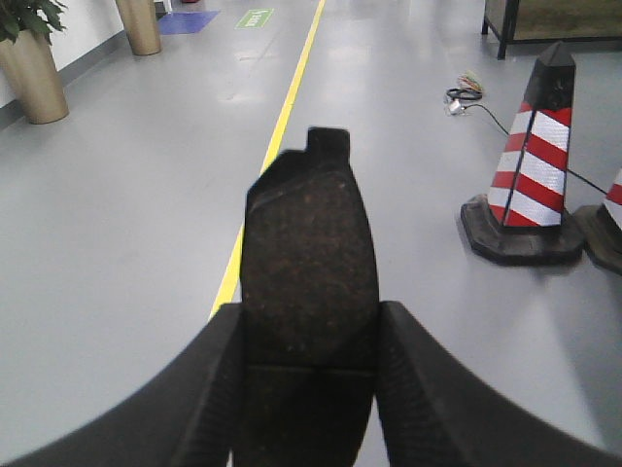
How far is the spot at (444, 108) from me, looking through this camera?
2.69 m
Looking from the camera, how much further away is the spot at (480, 188) than the spot at (238, 404)?
1.90 m
Estimate the true distance between the spot at (238, 404) and the spot at (87, 189).
2.36 m
Distance from the spot at (438, 309) to the spot at (298, 364)?
1.44 m
Which is farther from the spot the photo was taken from, the spot at (93, 155) or the spot at (298, 364)?
The spot at (93, 155)
Of the spot at (438, 309) and the spot at (87, 189), which has the smaller depth?
The spot at (438, 309)
